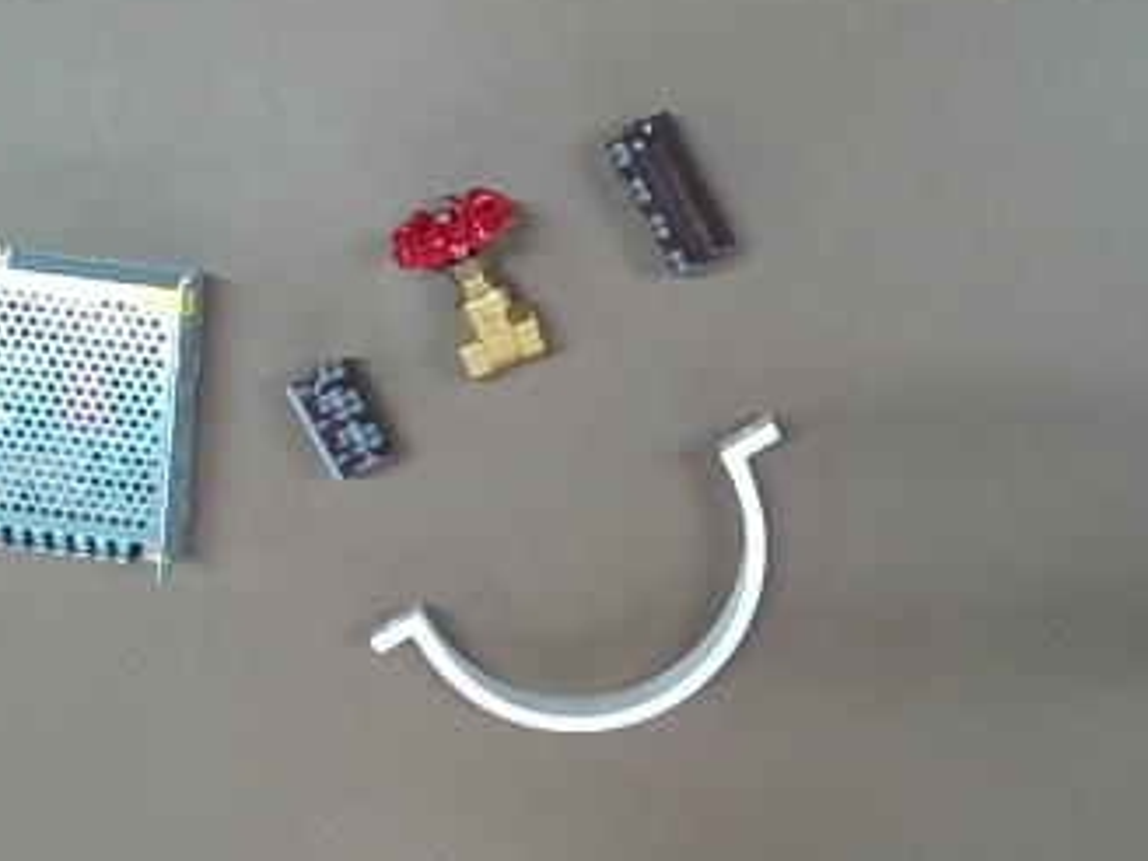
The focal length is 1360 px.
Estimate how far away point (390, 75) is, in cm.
56.6
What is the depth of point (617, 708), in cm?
60.3
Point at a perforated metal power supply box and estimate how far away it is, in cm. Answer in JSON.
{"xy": [71, 351], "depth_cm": 56.1}
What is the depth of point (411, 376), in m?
0.593
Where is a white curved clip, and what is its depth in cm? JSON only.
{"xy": [568, 715], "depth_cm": 60.2}
